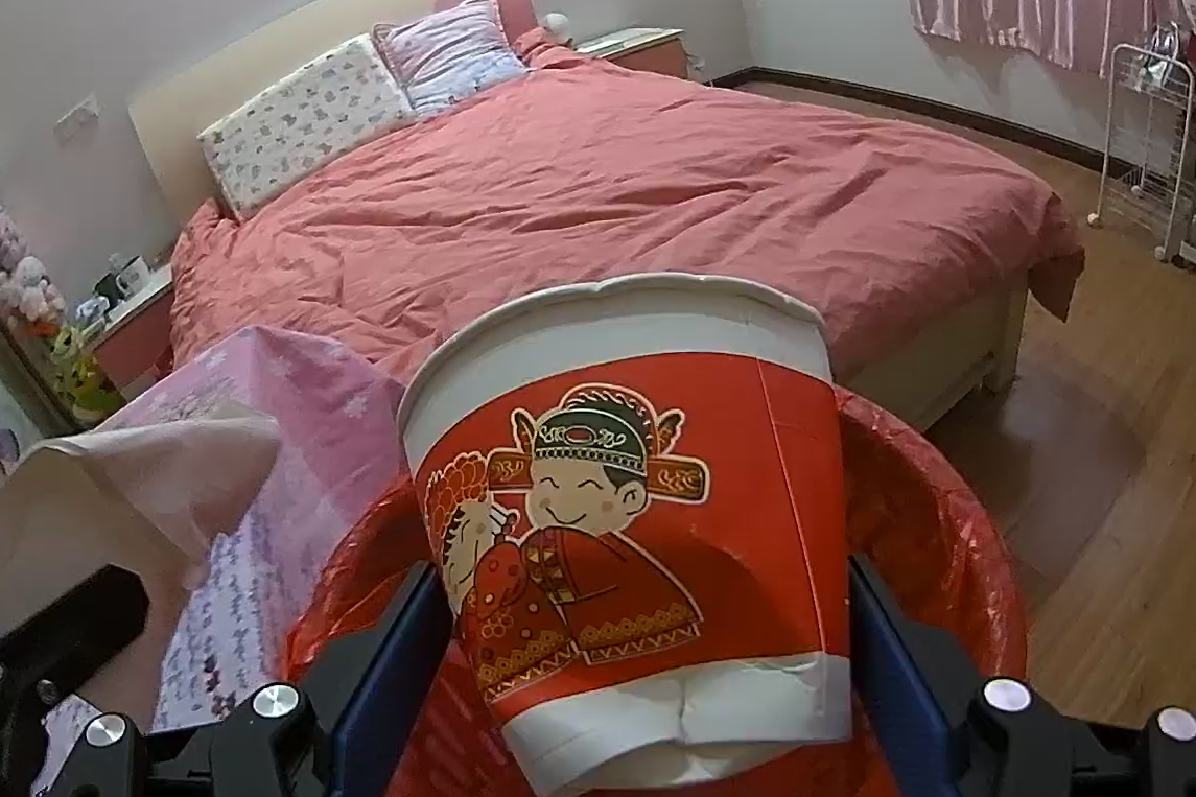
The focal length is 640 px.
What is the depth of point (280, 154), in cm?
166.9
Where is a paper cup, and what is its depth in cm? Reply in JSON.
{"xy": [625, 458], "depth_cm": 9.4}
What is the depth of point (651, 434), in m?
0.096
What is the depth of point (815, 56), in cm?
254.2
